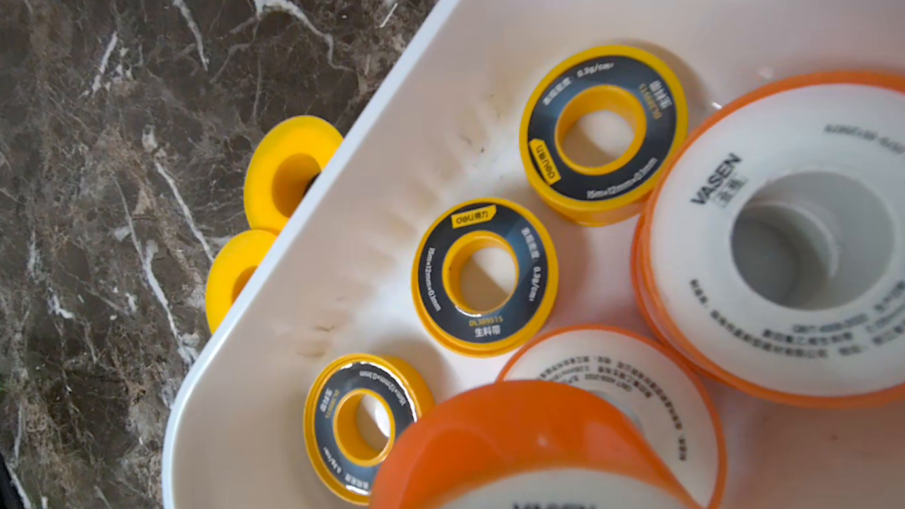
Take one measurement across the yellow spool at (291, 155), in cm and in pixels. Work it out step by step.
Actual span ≈ 5.3 cm
Edge pixels: (247, 219), (318, 117)
Span in pixels = √((318 − 247)² + (219 − 117)²) = 124 px
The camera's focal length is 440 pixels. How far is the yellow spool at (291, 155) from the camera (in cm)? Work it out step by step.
Distance from the camera = focal length × actual span / span in pixels = 440 × 5.3 / 124 = 18.8 cm
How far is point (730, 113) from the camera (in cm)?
10.9
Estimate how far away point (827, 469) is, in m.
0.114
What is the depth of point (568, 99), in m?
0.155
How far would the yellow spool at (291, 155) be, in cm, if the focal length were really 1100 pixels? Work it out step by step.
Distance from the camera = focal length × actual span / span in pixels = 1100 × 5.3 / 124 = 47.0 cm
